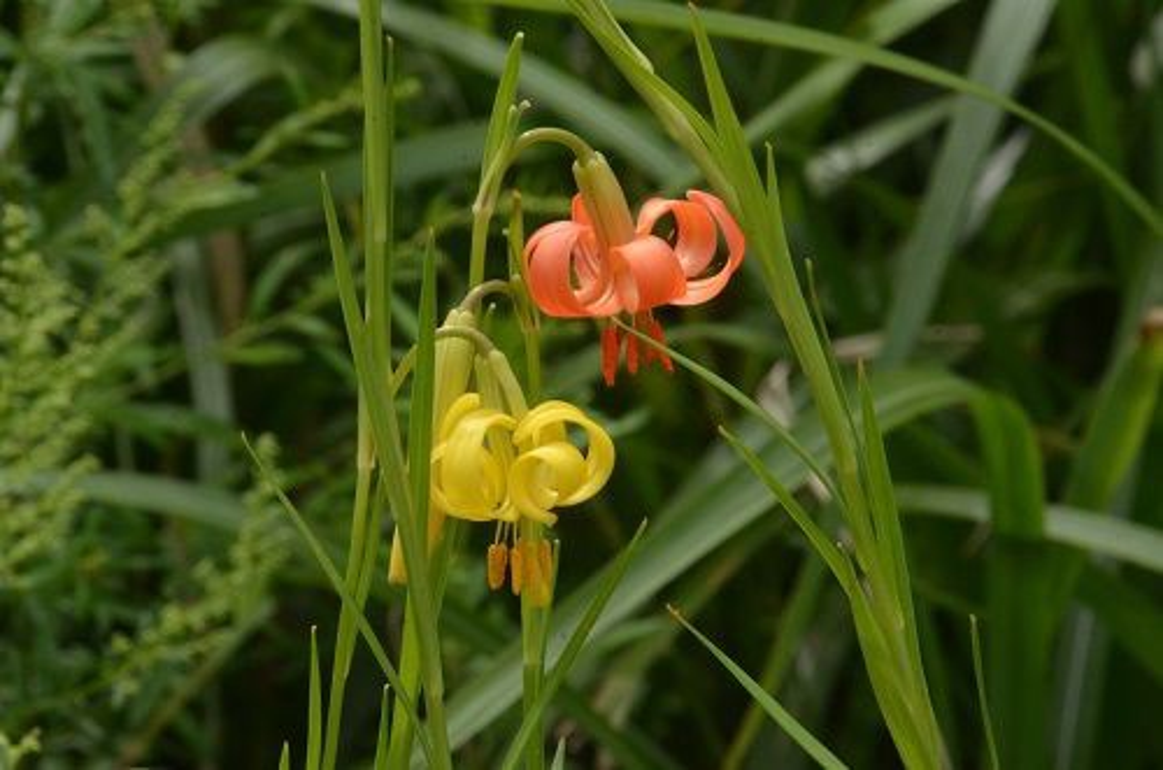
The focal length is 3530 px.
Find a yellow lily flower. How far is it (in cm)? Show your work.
Location: (517, 480)
Edges: (512, 417), (536, 605)
Size in the image = √((536 - 512)² + (605 - 417)²) = 190 px
Real size ≈ 3.6 cm
Depth = focal length × real size / size in the image = 3530 × 3.6 / 190 = 66.9 cm
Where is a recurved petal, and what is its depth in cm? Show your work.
Location: (471, 461)
Edges: (468, 517), (471, 394)
Size in the image = √((471 - 468)² + (517 - 394)²) = 123 px
Real size ≈ 2.4 cm
Depth = focal length × real size / size in the image = 3530 × 2.4 / 123 = 68.9 cm
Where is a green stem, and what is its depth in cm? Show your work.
Location: (494, 184)
Edges: (468, 284), (554, 129)
Size in the image = √((554 - 468)² + (284 - 129)²) = 177 px
Real size ≈ 3.4 cm
Depth = focal length × real size / size in the image = 3530 × 3.4 / 177 = 67.8 cm
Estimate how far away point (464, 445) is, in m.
0.674
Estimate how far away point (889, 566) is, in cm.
68.5
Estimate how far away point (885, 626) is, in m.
0.687
